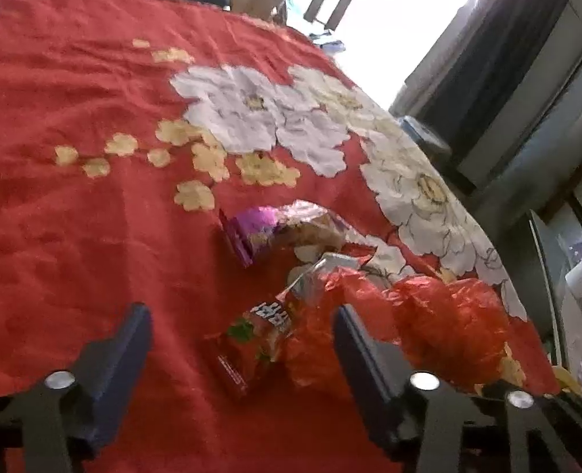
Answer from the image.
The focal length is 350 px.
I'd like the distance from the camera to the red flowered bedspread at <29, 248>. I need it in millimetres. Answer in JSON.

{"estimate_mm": 116}

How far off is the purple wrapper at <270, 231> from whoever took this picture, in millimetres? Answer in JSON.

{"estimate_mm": 167}

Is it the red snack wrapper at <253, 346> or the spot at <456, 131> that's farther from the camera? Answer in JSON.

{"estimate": "spot at <456, 131>"}

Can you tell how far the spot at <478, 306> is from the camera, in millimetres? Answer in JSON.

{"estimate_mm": 177}

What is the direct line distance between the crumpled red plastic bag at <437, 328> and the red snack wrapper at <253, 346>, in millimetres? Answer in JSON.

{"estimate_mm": 87}

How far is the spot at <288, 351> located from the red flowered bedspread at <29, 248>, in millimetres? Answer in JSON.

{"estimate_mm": 117}

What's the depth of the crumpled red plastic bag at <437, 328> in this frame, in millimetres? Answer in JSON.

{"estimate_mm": 154}

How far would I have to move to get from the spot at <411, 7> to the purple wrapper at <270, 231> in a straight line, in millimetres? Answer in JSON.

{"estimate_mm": 2913}

